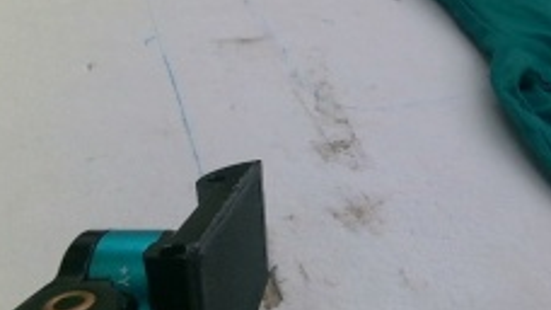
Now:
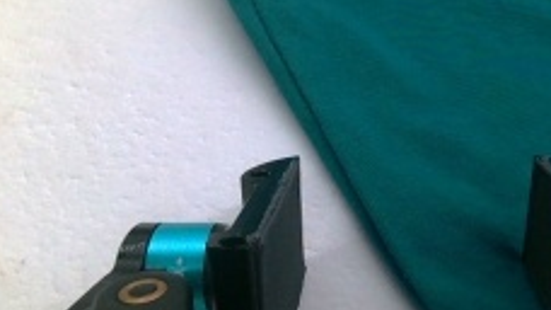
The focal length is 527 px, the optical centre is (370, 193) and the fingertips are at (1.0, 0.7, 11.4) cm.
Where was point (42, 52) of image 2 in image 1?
[401, 160]
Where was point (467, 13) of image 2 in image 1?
out of view
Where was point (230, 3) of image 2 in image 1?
[525, 149]
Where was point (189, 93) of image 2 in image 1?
[507, 198]
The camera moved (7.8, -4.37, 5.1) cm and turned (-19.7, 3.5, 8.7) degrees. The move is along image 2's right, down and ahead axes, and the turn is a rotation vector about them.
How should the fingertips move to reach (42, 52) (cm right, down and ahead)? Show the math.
In image 1: (401, 160)
Lens distortion: small
Corrected for the turn = (401, 160) rotated by (19.7, -3.5, -8.7) degrees = (349, -35)
Parallax in x = 349 - 42 = 307 px
Pixels from centre = 349 - 370 = -21 px
Depth = (focal length · move right - pixels from centre · move ahead) / parallax = (527 · 7.8 - (-21) · 5.1) / 307 = (4110.6 - (-107.1)) / 307 = 4217.7 / 307 = 13.7 cm
Right of the camera = (x - centre x) · depth / focal length = (42 - 370) · 13.7 / 527 = -8.5 cm
Down from the camera = (y - centre y) · depth / focal length = (52 - 193) · 13.7 / 527 = -3.7 cm
From the fingertips = (right, down, depth) - fingertips = (-8.5, -3.7, 13.7) - (1.0, 0.7, 11.4) = (-9.5, -4.4, 2.3) cm
Between the fingers? no
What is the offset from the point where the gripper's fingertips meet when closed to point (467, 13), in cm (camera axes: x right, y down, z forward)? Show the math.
In image 1: out of view, so can't triangulate
Depth by eye ≈ 14.3 cm
Right of the camera = (x - centre x) · depth / focal length = (467 - 370) · 14.3 / 527 = 2.6 cm
Down from the camera = (y - centre y) · depth / focal length = (13 - 193) · 14.3 / 527 = -4.9 cm
From the fingertips = (right, down, depth) - fingertips = (2.6, -4.9, 14.3) - (1.0, 0.7, 11.4) = (1.6, -5.6, 2.9) cm
Between the fingers? no
